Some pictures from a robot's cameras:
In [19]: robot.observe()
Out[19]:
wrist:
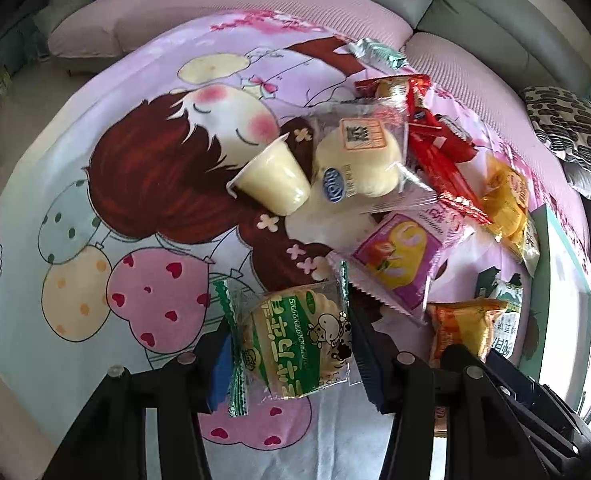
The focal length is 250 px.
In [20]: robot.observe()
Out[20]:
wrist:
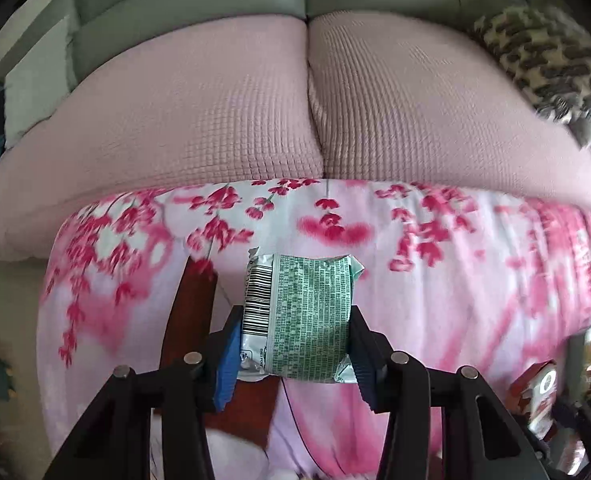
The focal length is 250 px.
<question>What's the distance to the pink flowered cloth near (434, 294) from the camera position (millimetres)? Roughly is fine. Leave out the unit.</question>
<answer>137</answer>
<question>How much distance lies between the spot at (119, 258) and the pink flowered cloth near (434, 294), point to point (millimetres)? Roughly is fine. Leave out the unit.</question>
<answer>224</answer>
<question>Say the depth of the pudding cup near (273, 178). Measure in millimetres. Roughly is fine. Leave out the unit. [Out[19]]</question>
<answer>130</answer>
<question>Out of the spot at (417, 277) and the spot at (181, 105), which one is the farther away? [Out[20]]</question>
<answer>spot at (181, 105)</answer>
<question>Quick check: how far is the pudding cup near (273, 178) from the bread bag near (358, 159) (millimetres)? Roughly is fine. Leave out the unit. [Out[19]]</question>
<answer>48</answer>
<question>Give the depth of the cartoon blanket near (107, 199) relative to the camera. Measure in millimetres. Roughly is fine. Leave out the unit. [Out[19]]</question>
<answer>123</answer>
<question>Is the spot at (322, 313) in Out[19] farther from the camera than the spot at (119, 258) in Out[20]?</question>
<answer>no</answer>
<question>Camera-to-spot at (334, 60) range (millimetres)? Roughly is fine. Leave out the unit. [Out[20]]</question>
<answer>277</answer>
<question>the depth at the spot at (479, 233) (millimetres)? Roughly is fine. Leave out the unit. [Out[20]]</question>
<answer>152</answer>
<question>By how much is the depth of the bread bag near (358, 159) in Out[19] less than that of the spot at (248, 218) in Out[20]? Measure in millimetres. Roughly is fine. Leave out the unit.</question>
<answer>36</answer>
